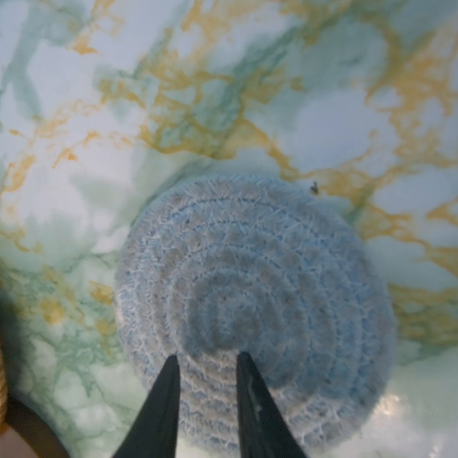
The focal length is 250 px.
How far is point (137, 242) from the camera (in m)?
0.108
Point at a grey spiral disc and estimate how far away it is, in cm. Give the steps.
Pixel: (247, 271)
Edges: (116, 320), (391, 308)
Size in the image = √((391 - 116)² + (320 - 308)²) = 275 px
Real size ≈ 10.7 cm
Distance = focal length × real size / size in the image = 250 × 10.7 / 275 = 9.7 cm
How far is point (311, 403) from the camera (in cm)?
9.2
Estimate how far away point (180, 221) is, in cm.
9.9
